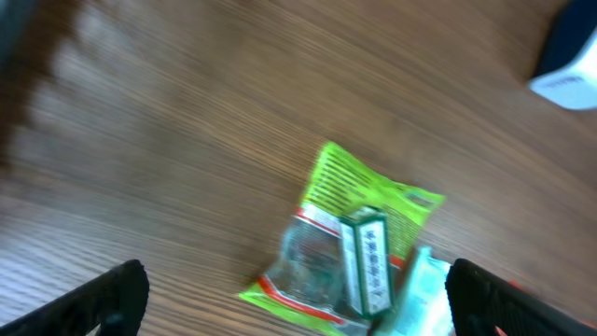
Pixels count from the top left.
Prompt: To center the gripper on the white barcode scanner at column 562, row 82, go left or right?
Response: Right

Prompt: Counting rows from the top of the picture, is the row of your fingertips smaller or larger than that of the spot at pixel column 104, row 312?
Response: Smaller

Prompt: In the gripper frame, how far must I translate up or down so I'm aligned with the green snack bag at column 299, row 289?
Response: 135 mm down

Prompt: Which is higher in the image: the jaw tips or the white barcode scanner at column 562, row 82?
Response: The white barcode scanner at column 562, row 82

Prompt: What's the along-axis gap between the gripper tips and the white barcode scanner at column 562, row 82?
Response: 256 mm

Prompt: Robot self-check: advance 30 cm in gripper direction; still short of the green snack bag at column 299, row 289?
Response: No

